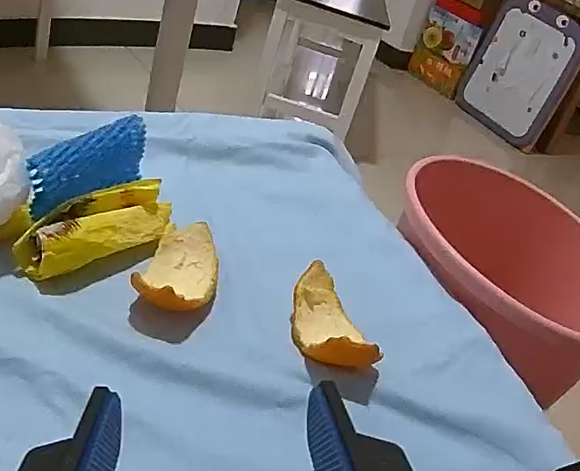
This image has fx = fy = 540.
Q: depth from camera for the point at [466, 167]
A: 46.9 cm
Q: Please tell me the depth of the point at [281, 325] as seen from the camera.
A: 28.2 cm
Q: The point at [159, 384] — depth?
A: 22.5 cm
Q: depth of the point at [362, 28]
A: 135.1 cm
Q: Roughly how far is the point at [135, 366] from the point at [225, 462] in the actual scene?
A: 6.0 cm
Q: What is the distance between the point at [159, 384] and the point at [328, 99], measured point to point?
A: 180.4 cm
